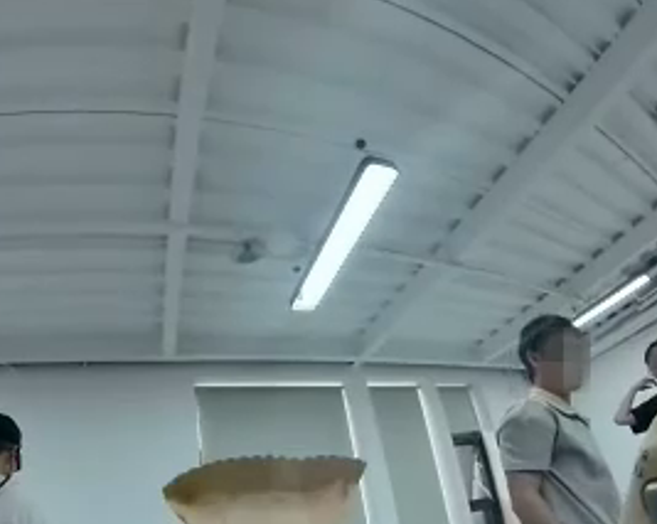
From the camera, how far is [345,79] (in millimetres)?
1788

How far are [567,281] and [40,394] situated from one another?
4791 mm

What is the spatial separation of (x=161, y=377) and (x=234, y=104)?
222.9cm

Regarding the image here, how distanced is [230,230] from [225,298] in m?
0.72

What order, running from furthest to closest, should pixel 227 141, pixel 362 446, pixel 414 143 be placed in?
1. pixel 362 446
2. pixel 414 143
3. pixel 227 141

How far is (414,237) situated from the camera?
2.70 m

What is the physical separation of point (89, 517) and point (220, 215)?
2288mm

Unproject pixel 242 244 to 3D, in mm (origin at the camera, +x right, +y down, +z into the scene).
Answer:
(-439, -100, 1950)

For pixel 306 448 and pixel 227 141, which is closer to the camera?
pixel 227 141

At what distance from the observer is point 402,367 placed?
410.9 centimetres

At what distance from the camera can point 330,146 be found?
203.8 cm

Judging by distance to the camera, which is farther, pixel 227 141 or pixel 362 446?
pixel 362 446

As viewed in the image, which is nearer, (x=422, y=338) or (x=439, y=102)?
(x=439, y=102)

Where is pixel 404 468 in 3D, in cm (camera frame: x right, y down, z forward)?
(83.3, 199.6, 330.6)

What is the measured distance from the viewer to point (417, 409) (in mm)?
3861

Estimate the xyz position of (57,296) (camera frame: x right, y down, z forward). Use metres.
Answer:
(-1.888, 0.119, 2.253)

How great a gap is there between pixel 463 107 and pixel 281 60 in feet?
3.09

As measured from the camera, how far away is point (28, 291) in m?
2.12

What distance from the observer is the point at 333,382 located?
11.741 ft

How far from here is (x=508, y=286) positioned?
132.45 inches

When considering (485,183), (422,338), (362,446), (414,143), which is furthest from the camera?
(422,338)

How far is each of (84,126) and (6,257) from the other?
1062 millimetres

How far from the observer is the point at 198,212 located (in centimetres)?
213.4
